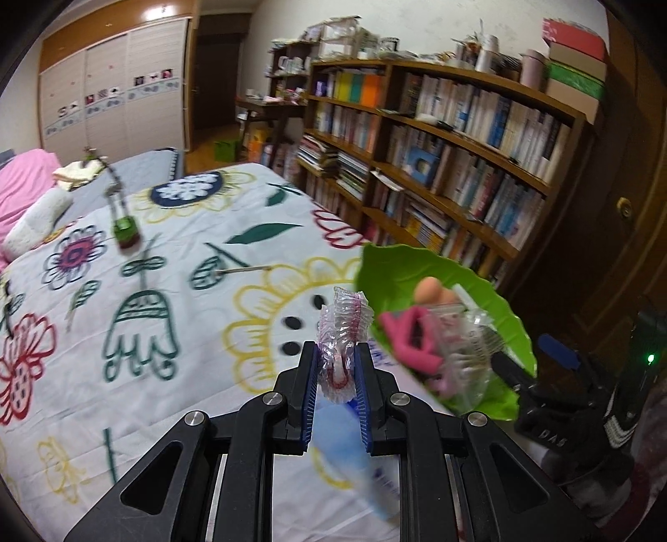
1. depth from camera for the surface at (506, 425)
18.8 cm
2. depth from camera for the surface at (329, 141)
136.2 cm
3. depth from camera for the surface at (199, 164)
237.1 cm
4. depth from camera for the surface at (150, 247)
29.0 cm
5. depth from camera for the surface at (449, 192)
87.1 cm
6. depth from camera for the surface at (118, 290)
23.1 cm
7. Say the depth of the surface at (445, 308).
23.8 cm
